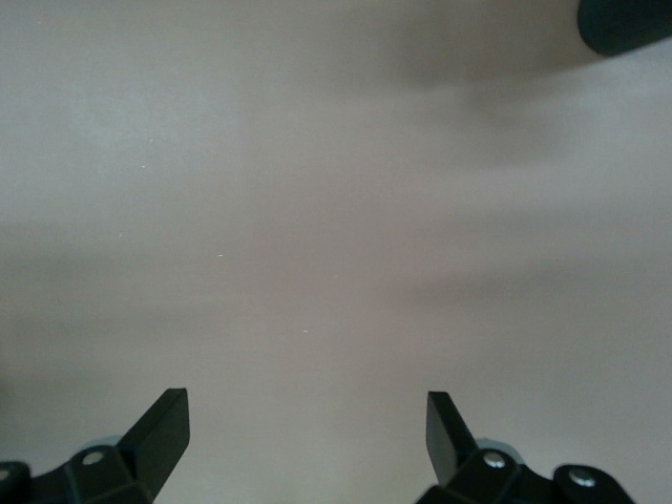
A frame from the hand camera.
Question: What's the z-distance of point (312, 333) from the camera?
Answer: Approx. 560 mm

Question: Check if point (240, 485) is closer to camera than point (491, 44).
Answer: Nope

Question: What is the direct line distance between point (240, 485) and point (491, 44)?
Answer: Approx. 706 mm

